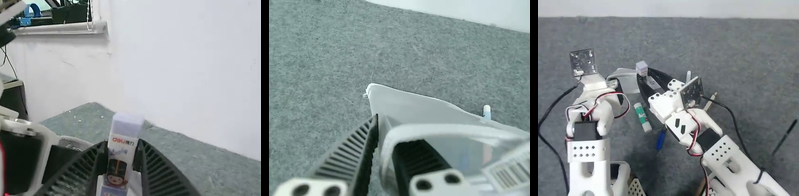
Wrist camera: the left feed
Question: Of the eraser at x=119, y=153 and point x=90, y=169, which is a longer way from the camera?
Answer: eraser at x=119, y=153

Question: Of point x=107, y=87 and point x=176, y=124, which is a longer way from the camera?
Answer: point x=107, y=87

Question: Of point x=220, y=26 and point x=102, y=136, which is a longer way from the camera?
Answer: point x=102, y=136

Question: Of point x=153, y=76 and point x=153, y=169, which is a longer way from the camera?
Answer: point x=153, y=76

